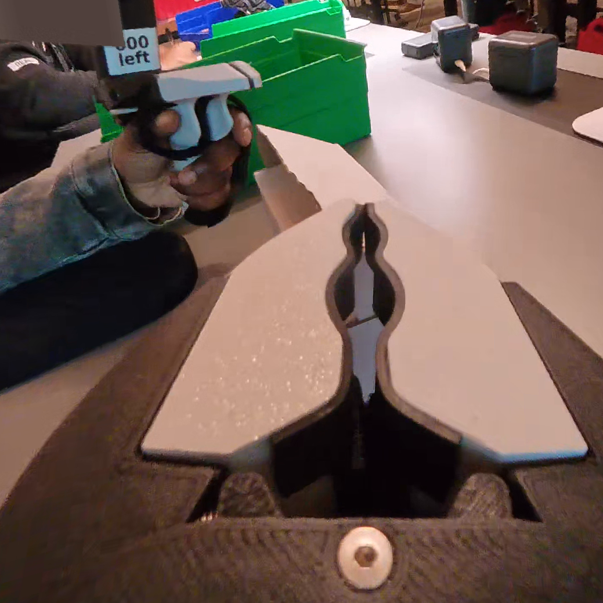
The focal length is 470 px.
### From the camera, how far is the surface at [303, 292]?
Approximately 9.4 cm

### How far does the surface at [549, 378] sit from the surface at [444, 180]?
Approximately 37.4 cm

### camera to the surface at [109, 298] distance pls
Approximately 38.2 cm

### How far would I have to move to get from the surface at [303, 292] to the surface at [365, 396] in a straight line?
Approximately 18.5 cm

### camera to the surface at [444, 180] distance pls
Approximately 41.2 cm

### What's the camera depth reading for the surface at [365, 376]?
Approximately 27.6 cm

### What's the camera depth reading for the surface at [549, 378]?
Approximately 7.3 cm

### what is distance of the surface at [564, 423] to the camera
Approximately 6.7 cm

